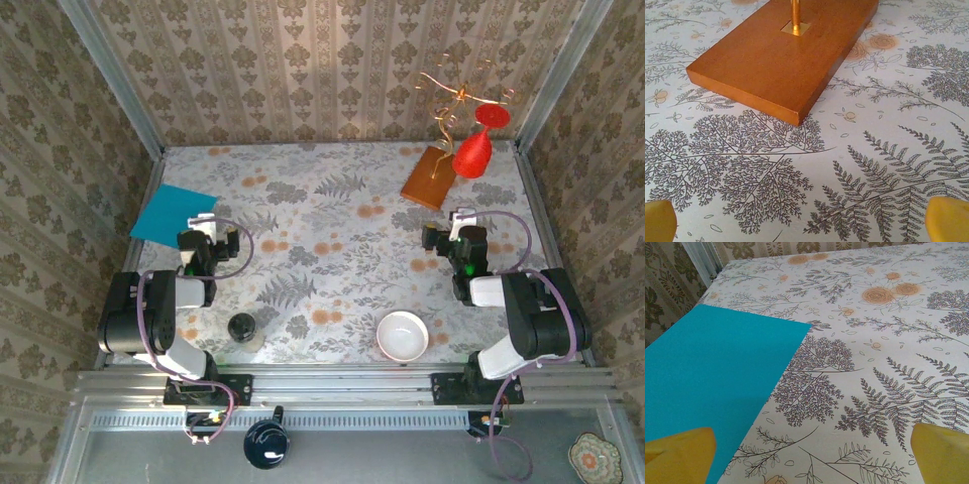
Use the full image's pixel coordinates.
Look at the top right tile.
Aligning the claw with the orange-brown wooden board near (x=783, y=51) in the gripper's frame takes 1.4 cm left and 2.4 cm up.
To be level with the orange-brown wooden board near (x=783, y=51), the gripper must still advance 18.0 cm.
